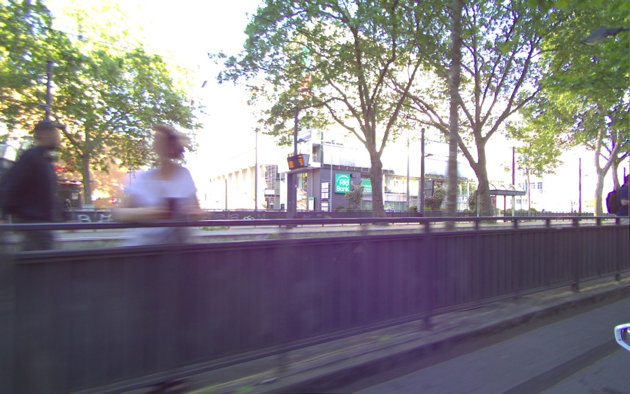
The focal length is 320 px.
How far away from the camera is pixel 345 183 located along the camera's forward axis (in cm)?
4696

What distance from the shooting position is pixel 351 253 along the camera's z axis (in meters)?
8.87

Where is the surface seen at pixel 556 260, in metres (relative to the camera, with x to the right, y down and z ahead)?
(3.03, 0.74, 4.10)

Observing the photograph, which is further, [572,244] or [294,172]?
[294,172]

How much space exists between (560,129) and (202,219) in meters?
53.3

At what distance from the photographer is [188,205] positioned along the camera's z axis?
1972 mm

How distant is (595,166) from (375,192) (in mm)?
29295

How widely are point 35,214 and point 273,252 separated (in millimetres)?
6132

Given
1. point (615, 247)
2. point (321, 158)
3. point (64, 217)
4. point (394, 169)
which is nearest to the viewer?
point (64, 217)

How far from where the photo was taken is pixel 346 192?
39.5 m

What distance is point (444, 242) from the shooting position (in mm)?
3054

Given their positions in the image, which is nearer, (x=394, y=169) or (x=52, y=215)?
(x=52, y=215)

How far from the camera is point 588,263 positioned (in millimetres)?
4559

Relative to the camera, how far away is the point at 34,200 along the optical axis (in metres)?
2.90

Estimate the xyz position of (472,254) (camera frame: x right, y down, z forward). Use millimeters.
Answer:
(1549, 534, 3240)

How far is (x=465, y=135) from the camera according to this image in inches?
1129

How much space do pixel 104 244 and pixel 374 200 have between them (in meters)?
13.6

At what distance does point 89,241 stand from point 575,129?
5085cm

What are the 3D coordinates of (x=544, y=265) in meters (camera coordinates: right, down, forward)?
(2.77, 0.78, 3.94)

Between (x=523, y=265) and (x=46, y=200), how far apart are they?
5.10 m

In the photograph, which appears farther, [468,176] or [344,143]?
[468,176]

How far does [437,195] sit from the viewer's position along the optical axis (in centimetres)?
4542

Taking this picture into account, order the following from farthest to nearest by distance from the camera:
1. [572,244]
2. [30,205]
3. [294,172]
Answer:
1. [294,172]
2. [572,244]
3. [30,205]
